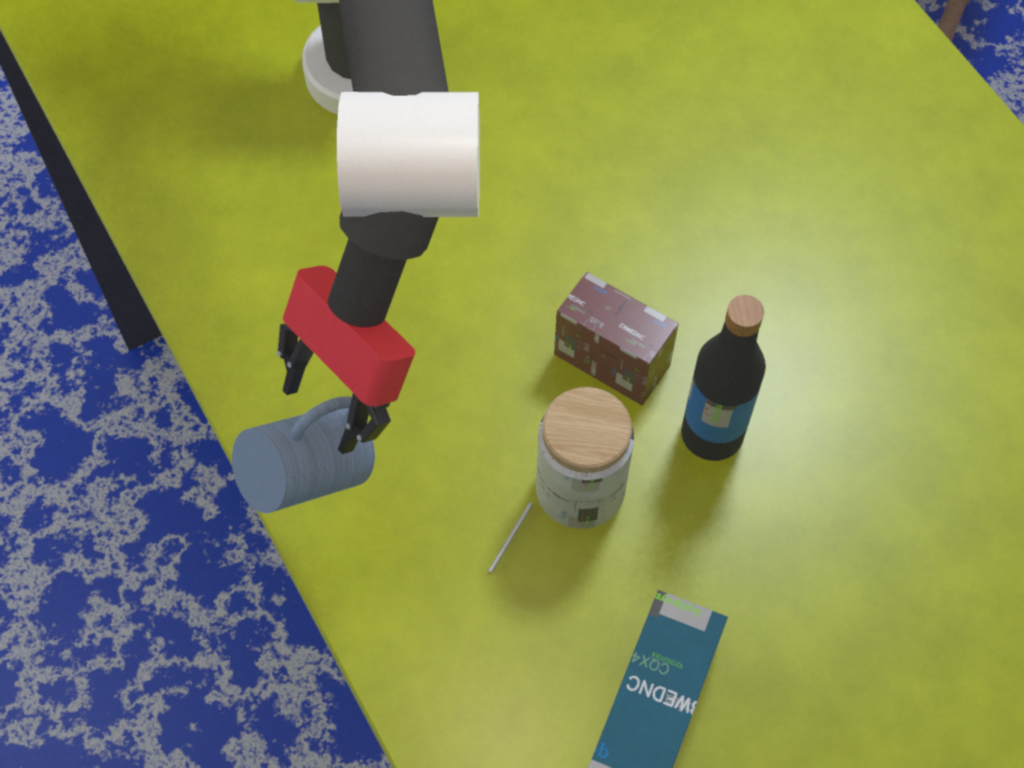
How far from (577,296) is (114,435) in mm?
1284

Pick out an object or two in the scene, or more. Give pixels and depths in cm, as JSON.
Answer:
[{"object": "box", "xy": [614, 338], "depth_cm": 143.5}, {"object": "bottle", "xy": [725, 384], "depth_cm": 134.4}]

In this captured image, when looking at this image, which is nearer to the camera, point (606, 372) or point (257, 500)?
point (257, 500)

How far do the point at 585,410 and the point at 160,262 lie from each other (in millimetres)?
493

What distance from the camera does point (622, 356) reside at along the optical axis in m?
1.442

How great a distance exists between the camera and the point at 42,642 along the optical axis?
2.362m

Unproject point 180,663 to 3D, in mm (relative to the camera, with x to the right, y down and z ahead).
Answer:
(-496, 418, 2348)

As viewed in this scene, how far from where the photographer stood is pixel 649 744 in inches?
50.54

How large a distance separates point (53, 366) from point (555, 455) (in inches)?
58.22

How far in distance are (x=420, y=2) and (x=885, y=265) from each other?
2.033 feet

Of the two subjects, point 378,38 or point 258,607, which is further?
point 258,607

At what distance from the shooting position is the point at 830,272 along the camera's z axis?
1.568m

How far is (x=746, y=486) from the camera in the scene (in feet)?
4.795

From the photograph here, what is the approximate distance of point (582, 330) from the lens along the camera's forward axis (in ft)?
4.750

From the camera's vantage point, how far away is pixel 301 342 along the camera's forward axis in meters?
1.275

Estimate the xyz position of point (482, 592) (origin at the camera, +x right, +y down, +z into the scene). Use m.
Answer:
(-0.027, 0.188, 1.413)

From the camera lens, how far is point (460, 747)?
1.349 m

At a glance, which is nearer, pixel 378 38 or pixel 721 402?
pixel 378 38
